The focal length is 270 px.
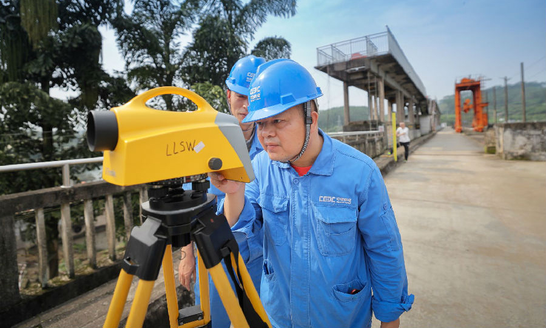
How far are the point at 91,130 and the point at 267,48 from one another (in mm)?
9142

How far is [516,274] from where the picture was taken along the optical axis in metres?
2.41

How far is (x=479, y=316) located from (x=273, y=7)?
8.90m

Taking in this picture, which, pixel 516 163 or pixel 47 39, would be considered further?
pixel 516 163

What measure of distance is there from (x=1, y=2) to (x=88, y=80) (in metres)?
2.20

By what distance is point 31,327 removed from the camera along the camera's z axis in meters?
1.83

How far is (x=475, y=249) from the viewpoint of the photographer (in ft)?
9.47

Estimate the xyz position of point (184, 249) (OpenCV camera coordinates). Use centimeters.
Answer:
(-50, 48, 155)

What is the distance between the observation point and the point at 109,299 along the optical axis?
205cm

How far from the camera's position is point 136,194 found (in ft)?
21.7

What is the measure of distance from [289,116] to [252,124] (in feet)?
2.69

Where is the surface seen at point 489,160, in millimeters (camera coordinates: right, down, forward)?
(7038, -128, 8922)

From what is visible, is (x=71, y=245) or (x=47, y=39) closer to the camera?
(x=71, y=245)

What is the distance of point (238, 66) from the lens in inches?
78.2

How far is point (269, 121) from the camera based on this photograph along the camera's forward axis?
3.57 feet

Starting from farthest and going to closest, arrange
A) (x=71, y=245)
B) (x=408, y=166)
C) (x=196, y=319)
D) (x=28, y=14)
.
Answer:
(x=408, y=166) > (x=28, y=14) > (x=71, y=245) > (x=196, y=319)

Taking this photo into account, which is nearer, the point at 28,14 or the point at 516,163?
the point at 28,14

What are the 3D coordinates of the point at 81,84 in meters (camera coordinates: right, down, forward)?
(-4.90, -2.04, 7.02)

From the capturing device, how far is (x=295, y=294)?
114cm

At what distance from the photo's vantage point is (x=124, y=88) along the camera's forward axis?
749 cm

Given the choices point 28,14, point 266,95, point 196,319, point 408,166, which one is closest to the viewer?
point 196,319

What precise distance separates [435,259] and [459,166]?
662 centimetres

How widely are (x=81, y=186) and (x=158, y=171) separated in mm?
2285
